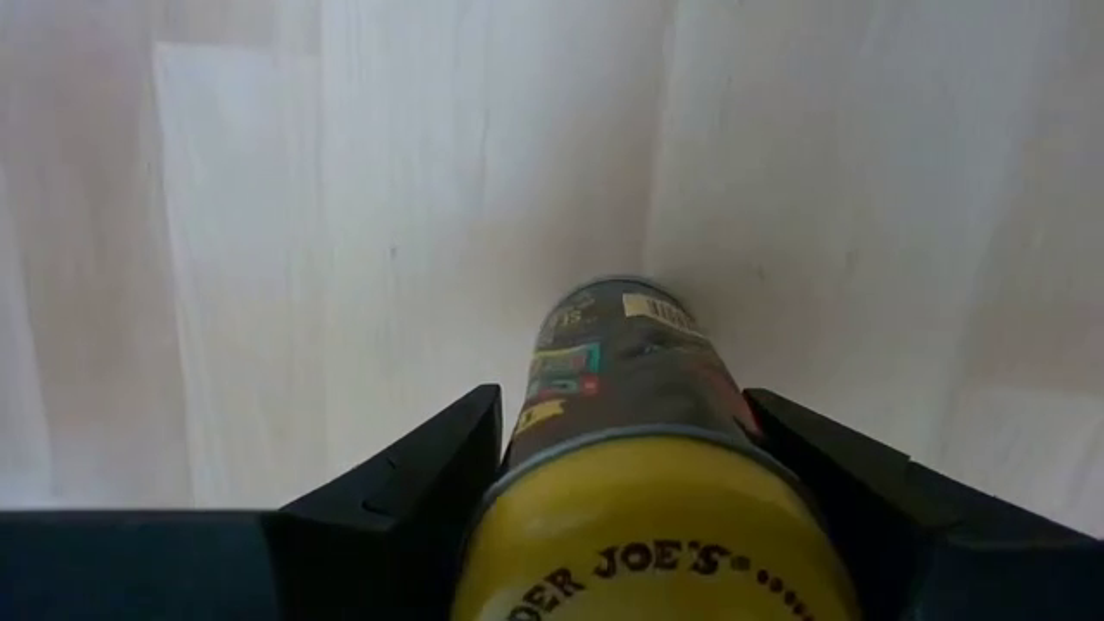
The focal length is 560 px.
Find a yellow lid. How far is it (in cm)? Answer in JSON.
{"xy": [649, 528], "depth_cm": 5.9}
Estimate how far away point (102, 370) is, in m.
0.17
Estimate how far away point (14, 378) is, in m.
0.18
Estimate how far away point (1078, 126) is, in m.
0.14
